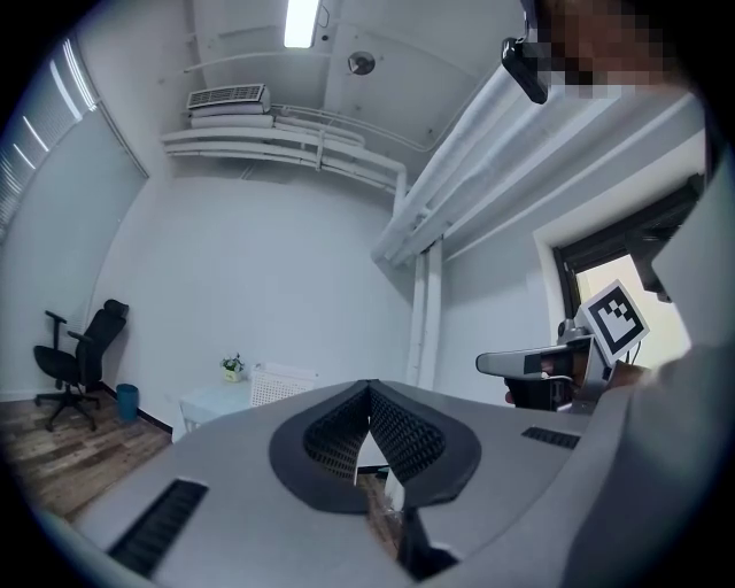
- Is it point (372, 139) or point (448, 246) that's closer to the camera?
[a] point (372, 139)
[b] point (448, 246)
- b
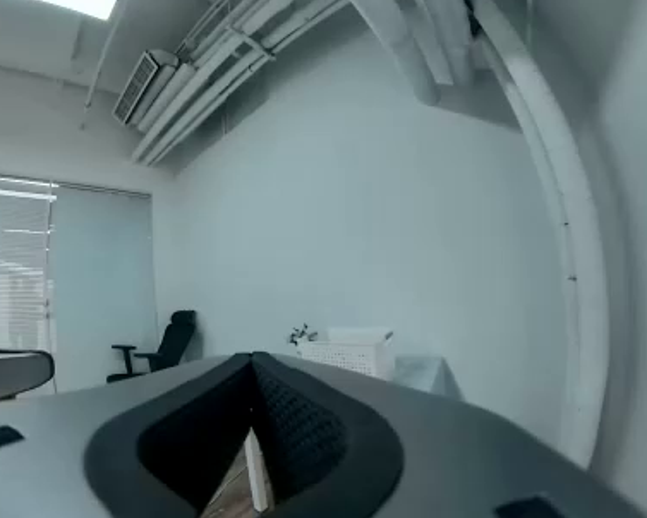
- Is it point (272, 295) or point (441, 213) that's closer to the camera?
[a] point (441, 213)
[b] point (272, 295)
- a
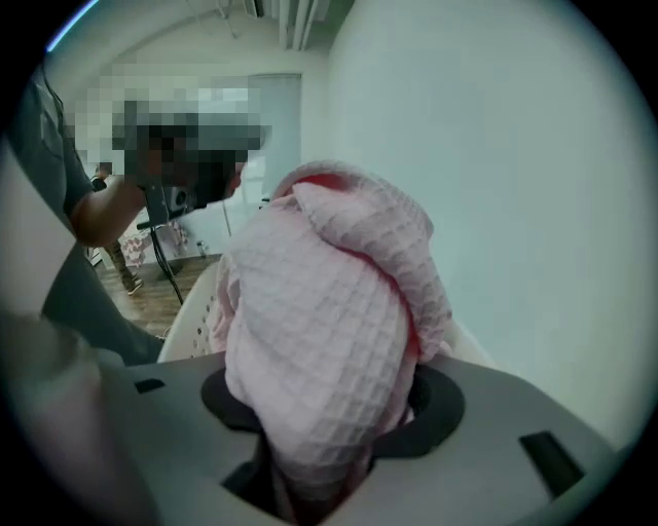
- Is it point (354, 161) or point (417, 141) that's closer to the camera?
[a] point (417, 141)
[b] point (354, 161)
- a
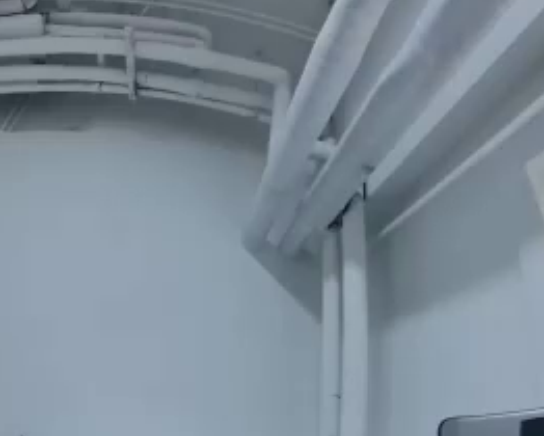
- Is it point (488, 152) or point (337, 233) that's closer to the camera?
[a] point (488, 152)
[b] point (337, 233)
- a
